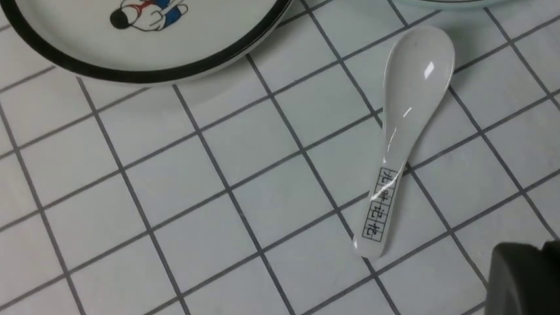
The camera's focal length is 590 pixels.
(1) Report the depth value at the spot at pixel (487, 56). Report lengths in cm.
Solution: 34.9 cm
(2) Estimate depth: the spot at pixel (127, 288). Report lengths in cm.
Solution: 31.6 cm
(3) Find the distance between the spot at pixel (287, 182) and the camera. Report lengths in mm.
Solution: 330 mm
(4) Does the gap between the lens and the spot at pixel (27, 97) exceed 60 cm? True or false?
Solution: false
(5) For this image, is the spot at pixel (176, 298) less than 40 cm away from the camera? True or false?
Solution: true
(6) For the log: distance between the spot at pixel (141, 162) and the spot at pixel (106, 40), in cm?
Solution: 7.8 cm
